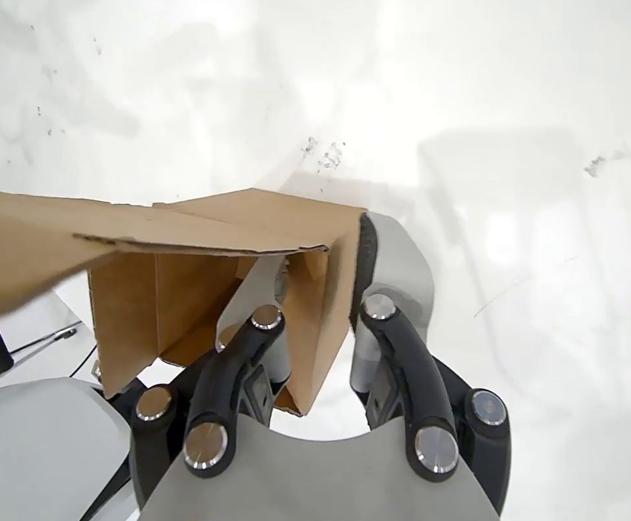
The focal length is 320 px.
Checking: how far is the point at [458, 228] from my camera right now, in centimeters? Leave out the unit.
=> 16.5
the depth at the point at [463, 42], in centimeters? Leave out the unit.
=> 13.7
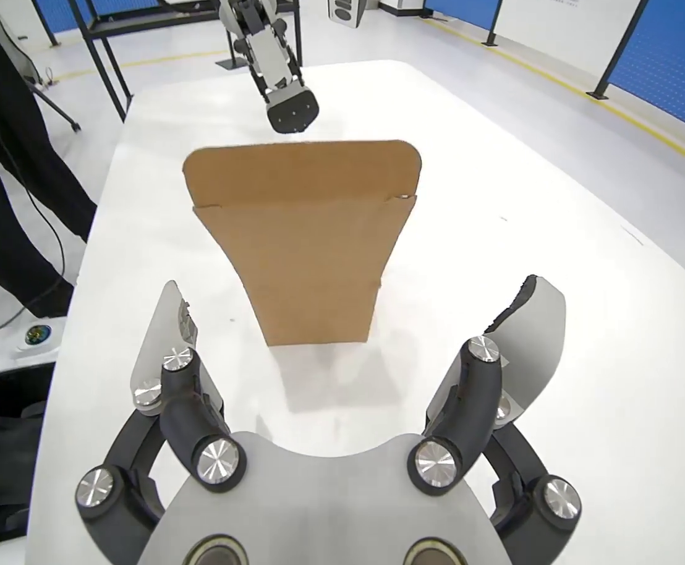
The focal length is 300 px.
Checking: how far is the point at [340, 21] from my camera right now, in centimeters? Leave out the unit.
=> 28.2
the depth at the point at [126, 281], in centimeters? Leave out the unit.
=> 27.1
